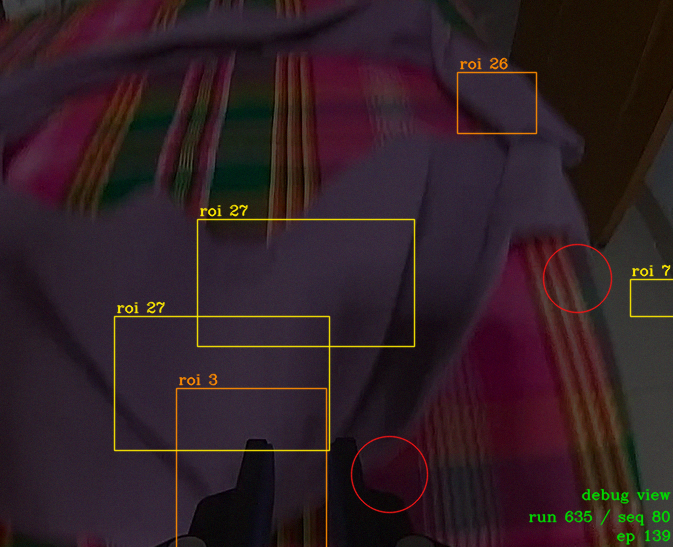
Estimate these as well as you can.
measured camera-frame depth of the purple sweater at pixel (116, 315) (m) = 0.215
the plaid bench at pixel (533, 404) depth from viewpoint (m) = 0.213
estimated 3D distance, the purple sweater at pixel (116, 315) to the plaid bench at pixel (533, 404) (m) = 0.201
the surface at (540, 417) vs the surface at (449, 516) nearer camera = surface at (449, 516)
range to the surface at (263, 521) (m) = 0.084
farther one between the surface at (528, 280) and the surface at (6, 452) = surface at (528, 280)
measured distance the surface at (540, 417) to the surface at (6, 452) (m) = 0.252
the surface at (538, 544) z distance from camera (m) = 0.172
